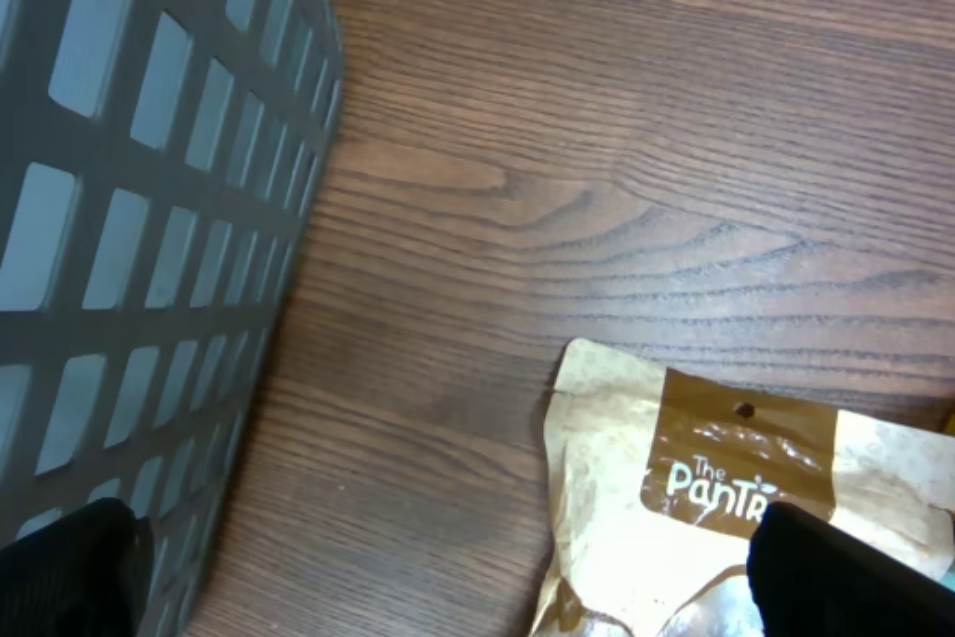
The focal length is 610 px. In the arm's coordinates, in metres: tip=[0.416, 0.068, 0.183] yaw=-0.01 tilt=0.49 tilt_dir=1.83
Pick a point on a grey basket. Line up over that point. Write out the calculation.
Grey basket: pixel (82, 131)
Where the gripper would land: (484, 402)
Error right in the image ≈ -0.067 m
Error up in the image ≈ 0.069 m
Image right, in the arm's axes = (cos(yaw), sin(yaw)) = (cos(-0.01), sin(-0.01)) = (1.000, -0.010)
Image up, in the arm's axes = (-sin(yaw), cos(yaw)) = (0.010, 1.000)
Move = error right * image right + error up * image up = -0.067 * (1.000, -0.010) + 0.069 * (0.010, 1.000) = (-0.066, 0.070) m
Target = tip + move = (0.416, 0.068) + (-0.066, 0.070) = (0.350, 0.138) m
Length of the move = sqrt((-0.066)^2 + 0.070^2) = 0.096 m
Lined up already (within 0.02 m)? 0.096 >= 0.02, so no
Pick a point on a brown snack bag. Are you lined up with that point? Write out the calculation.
Brown snack bag: pixel (678, 449)
Where the gripper would land: (484, 402)
Error right in the image ≈ 0.079 m
Error up in the image ≈ -0.014 m
Image right, in the arm's axes = (cos(yaw), sin(yaw)) = (cos(-0.01), sin(-0.01)) = (1.000, -0.010)
Image up, in the arm's axes = (-sin(yaw), cos(yaw)) = (0.010, 1.000)
Move = error right * image right + error up * image up = 0.079 * (1.000, -0.010) + (-0.014) * (0.010, 1.000) = (0.079, -0.015) m
Target = tip + move = (0.416, 0.068) + (0.079, -0.015) = (0.495, 0.053) m
Length of the move = sqrt(0.079^2 + (-0.015)^2) = 0.080 m
Lined up (within 0.02 m)? 0.080 >= 0.02, so no
